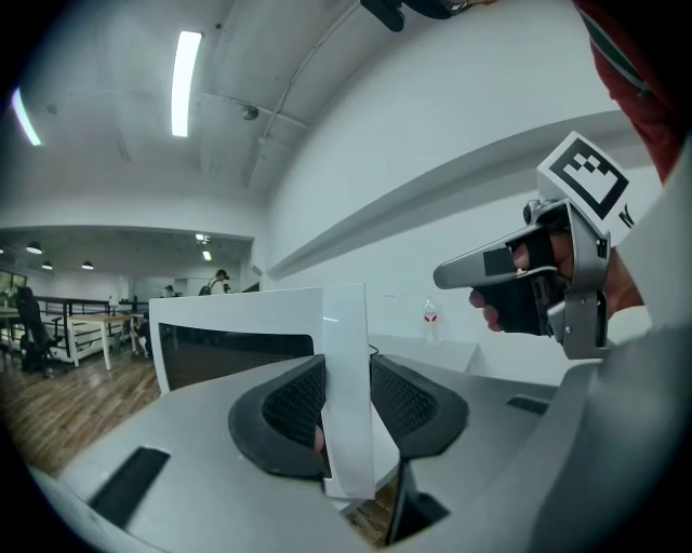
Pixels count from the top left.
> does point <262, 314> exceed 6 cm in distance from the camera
Yes.
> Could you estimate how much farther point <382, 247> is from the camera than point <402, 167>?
Around 29.3 cm.
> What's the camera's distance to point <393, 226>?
Around 90.0 cm.
